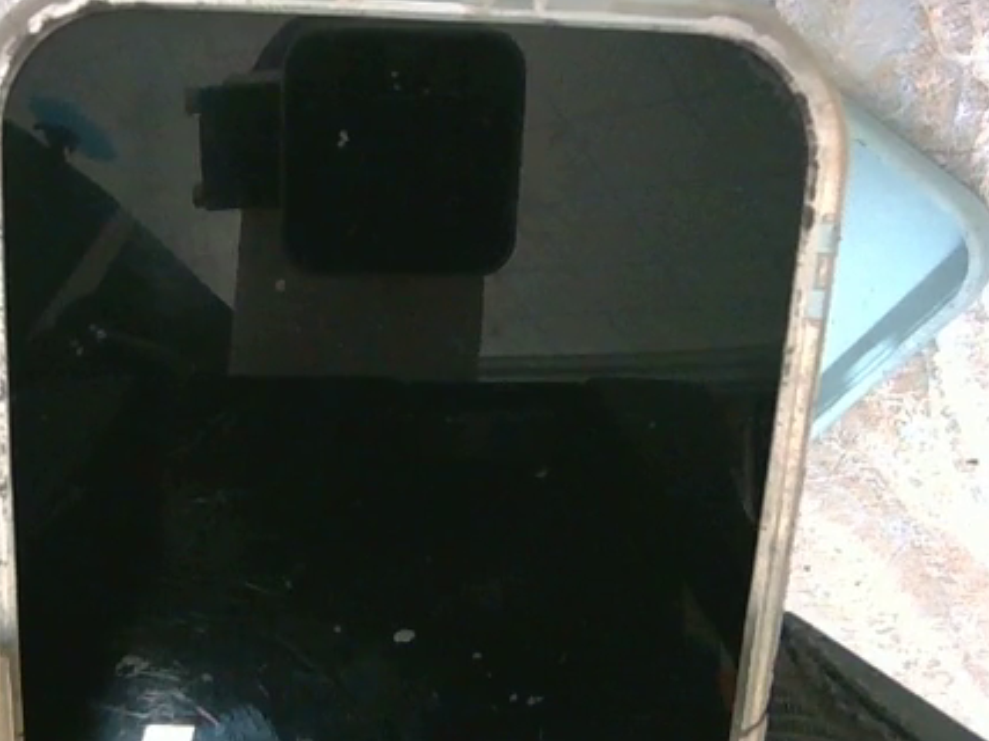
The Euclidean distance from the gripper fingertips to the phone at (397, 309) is 3.9 cm.
